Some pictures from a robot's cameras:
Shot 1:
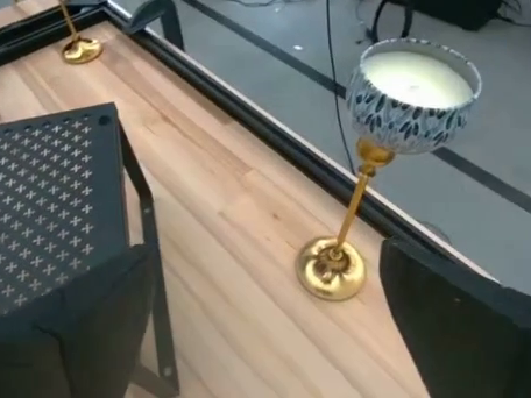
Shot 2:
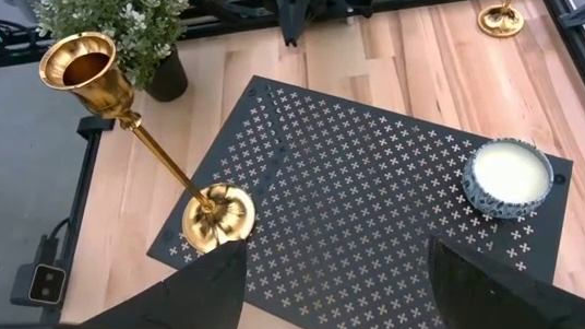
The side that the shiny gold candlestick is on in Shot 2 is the right.
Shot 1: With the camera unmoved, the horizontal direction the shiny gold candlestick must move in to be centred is right.
